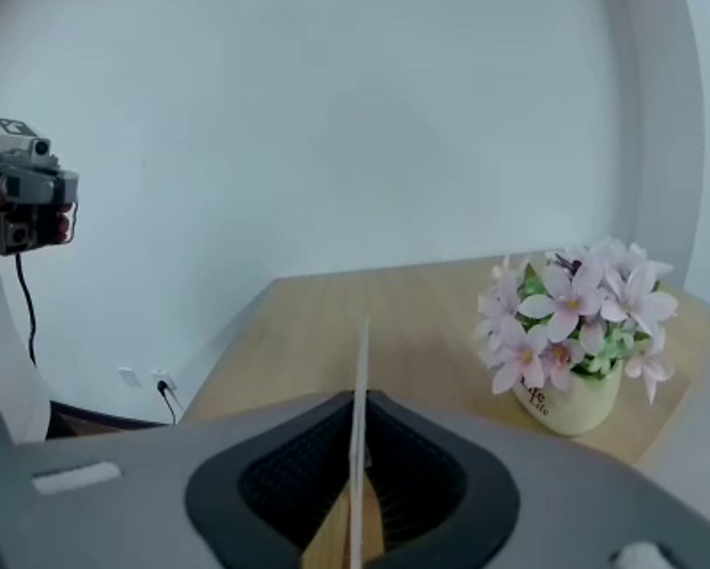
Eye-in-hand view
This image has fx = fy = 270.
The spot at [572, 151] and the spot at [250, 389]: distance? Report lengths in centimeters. Approx. 94.5 cm
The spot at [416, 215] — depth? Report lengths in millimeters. Approx. 661 mm
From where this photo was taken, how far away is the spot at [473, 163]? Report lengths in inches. Approx. 23.8 in
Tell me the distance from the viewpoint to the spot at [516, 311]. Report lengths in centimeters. Approx. 21.1 cm
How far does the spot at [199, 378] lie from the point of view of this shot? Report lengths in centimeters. Approx. 91.6 cm
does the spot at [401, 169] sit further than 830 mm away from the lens No
